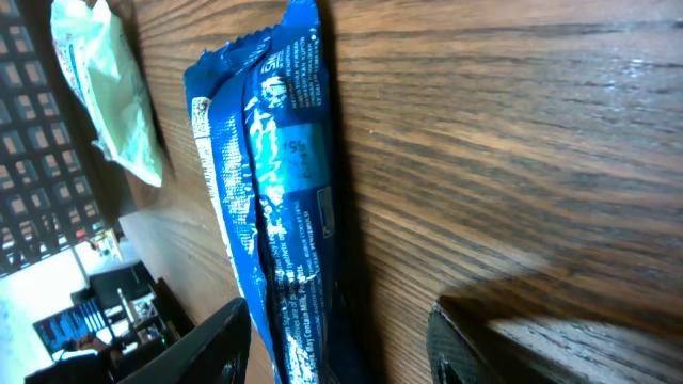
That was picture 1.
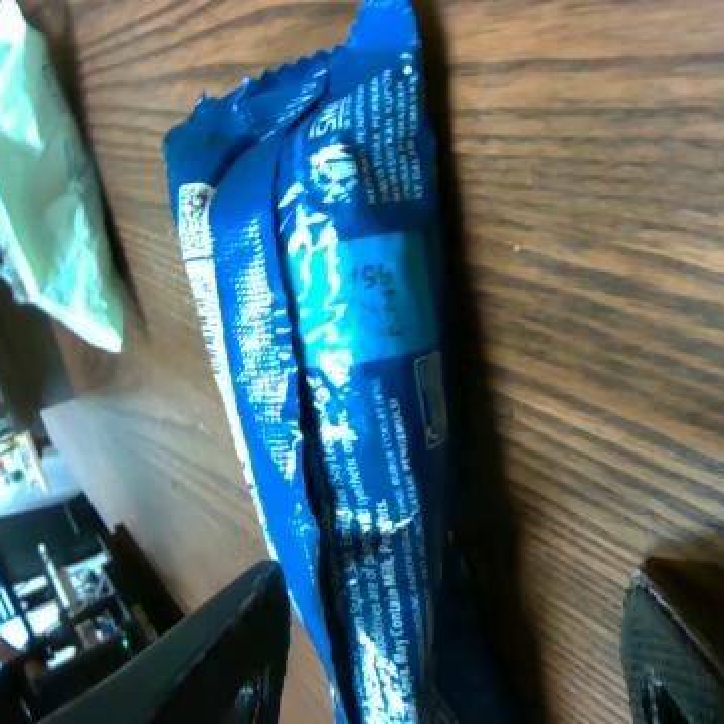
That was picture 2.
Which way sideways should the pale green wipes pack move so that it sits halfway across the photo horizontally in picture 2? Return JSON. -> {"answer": "right"}
